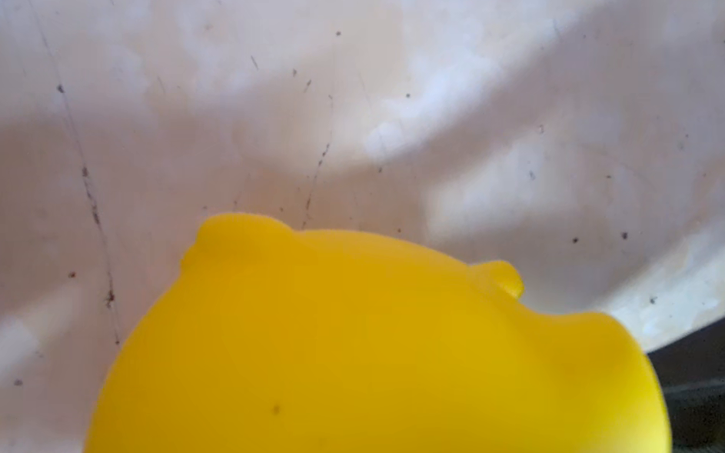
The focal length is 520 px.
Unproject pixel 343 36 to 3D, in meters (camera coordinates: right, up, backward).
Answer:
(-0.006, 0.054, -0.155)

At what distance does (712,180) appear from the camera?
8.51 inches

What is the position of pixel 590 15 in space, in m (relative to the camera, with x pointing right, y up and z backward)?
(0.079, 0.070, -0.186)

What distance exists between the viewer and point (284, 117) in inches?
5.94

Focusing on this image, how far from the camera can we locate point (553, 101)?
18.5 centimetres

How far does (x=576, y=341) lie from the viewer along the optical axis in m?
0.088

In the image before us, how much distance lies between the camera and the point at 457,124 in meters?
0.172

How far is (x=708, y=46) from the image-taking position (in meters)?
0.208

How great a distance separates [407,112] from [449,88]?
16mm

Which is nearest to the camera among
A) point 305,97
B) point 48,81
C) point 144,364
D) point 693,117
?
point 144,364

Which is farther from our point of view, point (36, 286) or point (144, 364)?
point (36, 286)

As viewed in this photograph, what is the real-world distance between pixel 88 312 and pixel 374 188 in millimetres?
90

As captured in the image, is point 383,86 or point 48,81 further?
point 383,86

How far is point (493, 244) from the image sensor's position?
183mm

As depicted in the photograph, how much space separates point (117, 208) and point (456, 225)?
106 millimetres

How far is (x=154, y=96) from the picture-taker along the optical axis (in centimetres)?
13.7

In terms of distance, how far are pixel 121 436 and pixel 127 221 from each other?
0.074 m

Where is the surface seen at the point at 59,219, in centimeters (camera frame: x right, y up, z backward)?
(-8.1, 0.2, -13.3)

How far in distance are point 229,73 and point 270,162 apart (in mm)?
26

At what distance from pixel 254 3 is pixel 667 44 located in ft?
0.508

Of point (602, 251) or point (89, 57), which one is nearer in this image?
point (89, 57)

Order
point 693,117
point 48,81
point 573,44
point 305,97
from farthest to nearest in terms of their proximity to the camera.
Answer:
1. point 693,117
2. point 573,44
3. point 305,97
4. point 48,81

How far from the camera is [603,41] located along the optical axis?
0.189 m
